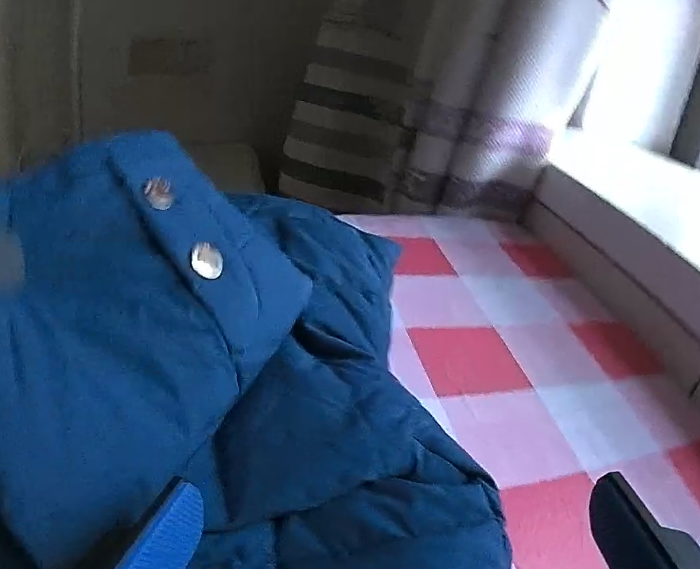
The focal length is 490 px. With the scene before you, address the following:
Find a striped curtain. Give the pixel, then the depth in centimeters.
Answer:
(355,92), 70.9 centimeters

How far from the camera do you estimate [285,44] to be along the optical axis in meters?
0.946

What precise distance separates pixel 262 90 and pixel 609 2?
771 millimetres

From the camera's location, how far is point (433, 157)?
0.444m

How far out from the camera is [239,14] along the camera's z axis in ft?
2.908

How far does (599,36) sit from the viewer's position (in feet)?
1.229

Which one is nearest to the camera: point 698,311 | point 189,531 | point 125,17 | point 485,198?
point 189,531

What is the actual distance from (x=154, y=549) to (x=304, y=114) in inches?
29.55

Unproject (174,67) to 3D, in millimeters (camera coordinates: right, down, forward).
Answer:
(-367, -457, 906)

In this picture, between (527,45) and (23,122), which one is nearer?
(527,45)

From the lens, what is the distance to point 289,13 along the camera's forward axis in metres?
0.911

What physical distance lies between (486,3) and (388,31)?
0.317 meters

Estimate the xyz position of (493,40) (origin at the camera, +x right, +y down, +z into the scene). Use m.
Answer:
(0.119, -0.218, 0.379)

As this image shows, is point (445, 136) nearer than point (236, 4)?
Yes

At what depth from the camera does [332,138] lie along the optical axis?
2.450ft

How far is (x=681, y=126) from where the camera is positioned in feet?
2.245

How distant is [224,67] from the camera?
0.939 m

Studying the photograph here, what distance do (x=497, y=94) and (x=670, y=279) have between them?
0.701 feet
